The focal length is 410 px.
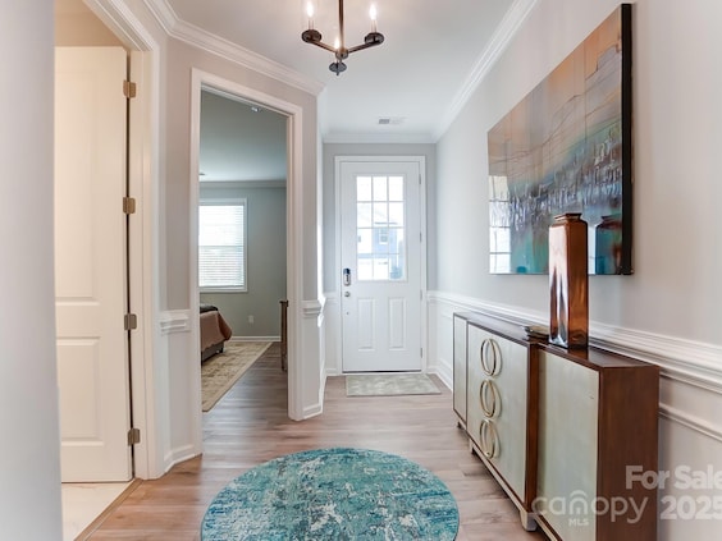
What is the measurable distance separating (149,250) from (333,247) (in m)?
2.42

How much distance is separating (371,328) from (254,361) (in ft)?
5.75

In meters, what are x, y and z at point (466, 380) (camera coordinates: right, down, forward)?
(0.67, 0.71, 2.63)

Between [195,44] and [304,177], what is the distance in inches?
44.6

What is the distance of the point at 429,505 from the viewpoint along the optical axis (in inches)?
48.2

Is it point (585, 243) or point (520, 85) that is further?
point (520, 85)

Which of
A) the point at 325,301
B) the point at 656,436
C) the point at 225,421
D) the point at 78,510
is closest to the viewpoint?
the point at 656,436

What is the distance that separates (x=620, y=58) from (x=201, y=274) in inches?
255

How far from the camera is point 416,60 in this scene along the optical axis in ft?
9.69

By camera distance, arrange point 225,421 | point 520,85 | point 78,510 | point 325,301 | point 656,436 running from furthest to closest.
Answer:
point 325,301, point 225,421, point 520,85, point 78,510, point 656,436

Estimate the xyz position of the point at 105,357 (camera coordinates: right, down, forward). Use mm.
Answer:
(-1429, 487, 2232)

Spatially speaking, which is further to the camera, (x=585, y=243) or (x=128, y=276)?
(x=128, y=276)

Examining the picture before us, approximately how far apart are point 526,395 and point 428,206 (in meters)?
3.15

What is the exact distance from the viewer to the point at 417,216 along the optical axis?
4.63 metres

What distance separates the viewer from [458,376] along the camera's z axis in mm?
2846

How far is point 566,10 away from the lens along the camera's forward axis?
192cm

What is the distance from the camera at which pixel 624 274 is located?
4.90ft

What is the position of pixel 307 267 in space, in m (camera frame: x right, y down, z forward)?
(-0.43, -0.02, 3.25)

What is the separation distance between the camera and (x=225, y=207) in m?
6.89

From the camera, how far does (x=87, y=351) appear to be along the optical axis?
7.30 feet

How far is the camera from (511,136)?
250 centimetres

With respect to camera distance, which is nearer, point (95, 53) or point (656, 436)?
point (656, 436)

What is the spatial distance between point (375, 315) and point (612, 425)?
11.1 feet
